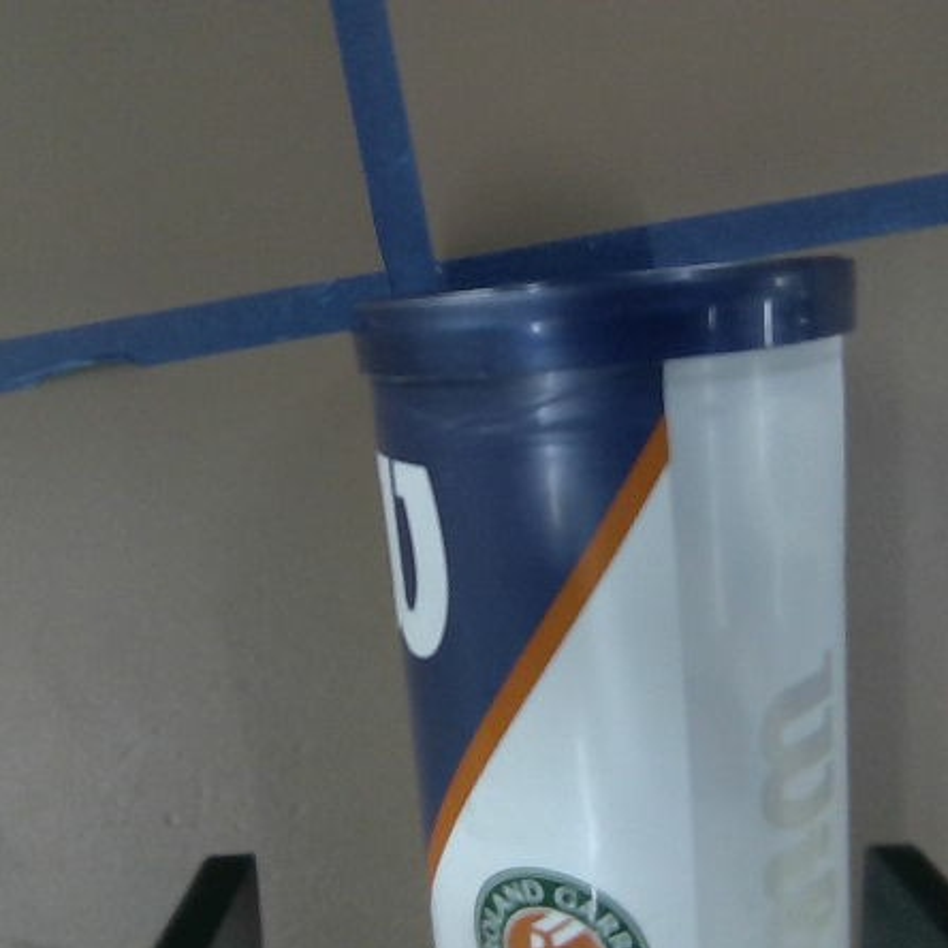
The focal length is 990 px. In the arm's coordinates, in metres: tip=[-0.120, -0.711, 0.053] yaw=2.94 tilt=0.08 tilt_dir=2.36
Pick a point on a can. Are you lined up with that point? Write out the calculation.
Can: pixel (611, 453)
Spot straight below the gripper: (553, 872)
Gap right in the image ≈ 0.006 m
Gap up in the image ≈ 0.069 m
Image right, in the arm's axes = (cos(yaw), sin(yaw)) = (cos(2.94), sin(2.94)) = (-0.980, 0.200)
Image up, in the arm's axes = (-sin(yaw), cos(yaw)) = (-0.200, -0.980)
Move = gap right × image right + gap up × image up = 0.006 × (-0.980, 0.200) + 0.069 × (-0.200, -0.980) = (-0.020, -0.066) m
Target = tip + move = (-0.120, -0.711) + (-0.020, -0.066) = (-0.140, -0.777) m
Length of the move = √((-0.020)² + (-0.066)²) = 0.069 m
Lined up (within 0.02 m)? 0.069 ≥ 0.02, so no
